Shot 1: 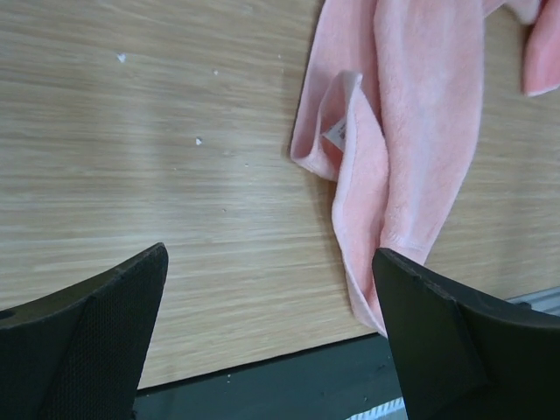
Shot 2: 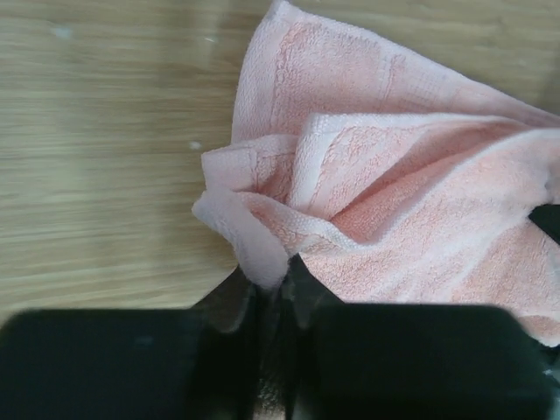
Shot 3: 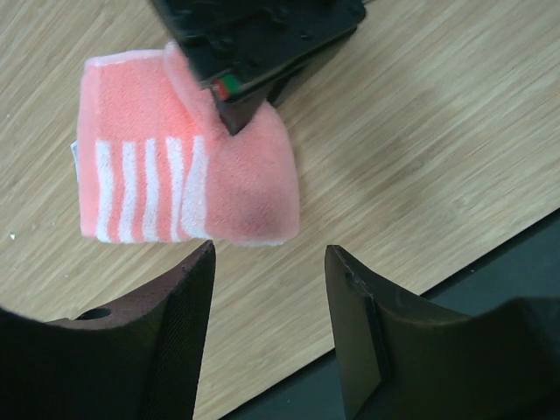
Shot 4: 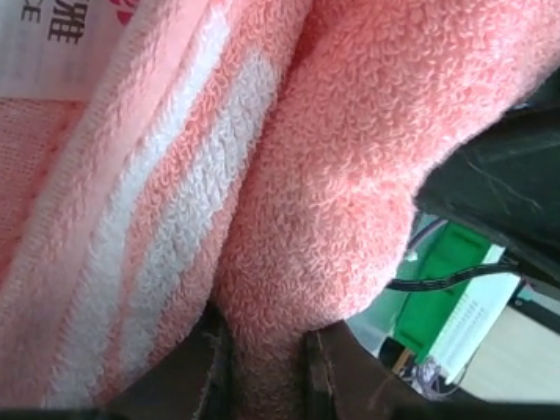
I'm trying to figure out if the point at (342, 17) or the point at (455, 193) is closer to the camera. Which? The point at (342, 17), by the look of it.
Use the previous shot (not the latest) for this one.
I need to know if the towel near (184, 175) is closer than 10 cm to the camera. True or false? false
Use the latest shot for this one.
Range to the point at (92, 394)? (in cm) I'd say 10.3 cm.
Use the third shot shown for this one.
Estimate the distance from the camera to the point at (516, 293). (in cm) Maybe 18.9 cm.
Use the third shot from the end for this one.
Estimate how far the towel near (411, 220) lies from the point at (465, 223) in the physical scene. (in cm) That's roughly 4.8 cm.
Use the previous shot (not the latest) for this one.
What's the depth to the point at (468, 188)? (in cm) Looks like 19.3 cm.
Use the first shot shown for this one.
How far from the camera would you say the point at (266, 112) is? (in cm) It's roughly 28.7 cm from the lens.
